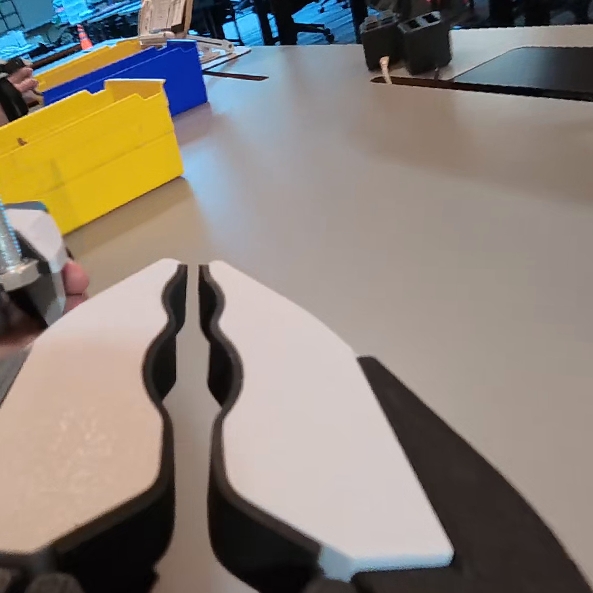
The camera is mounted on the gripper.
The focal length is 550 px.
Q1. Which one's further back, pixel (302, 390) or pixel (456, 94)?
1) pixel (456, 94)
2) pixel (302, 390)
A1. 1) pixel (456, 94)

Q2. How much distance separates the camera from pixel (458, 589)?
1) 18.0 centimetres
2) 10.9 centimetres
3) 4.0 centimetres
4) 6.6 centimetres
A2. 4) 6.6 centimetres

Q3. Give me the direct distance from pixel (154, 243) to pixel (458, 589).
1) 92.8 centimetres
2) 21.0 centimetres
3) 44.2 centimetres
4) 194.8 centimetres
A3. 3) 44.2 centimetres

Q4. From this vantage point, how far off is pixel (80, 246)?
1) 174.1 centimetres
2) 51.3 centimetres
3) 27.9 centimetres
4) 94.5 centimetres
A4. 2) 51.3 centimetres

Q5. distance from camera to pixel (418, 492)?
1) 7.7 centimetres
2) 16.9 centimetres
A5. 1) 7.7 centimetres

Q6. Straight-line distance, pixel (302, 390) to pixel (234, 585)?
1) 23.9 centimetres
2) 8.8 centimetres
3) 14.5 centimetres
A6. 3) 14.5 centimetres

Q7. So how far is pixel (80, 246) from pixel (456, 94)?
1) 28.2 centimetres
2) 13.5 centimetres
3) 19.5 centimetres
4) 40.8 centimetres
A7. 4) 40.8 centimetres

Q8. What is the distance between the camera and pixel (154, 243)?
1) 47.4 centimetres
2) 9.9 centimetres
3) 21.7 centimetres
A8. 1) 47.4 centimetres

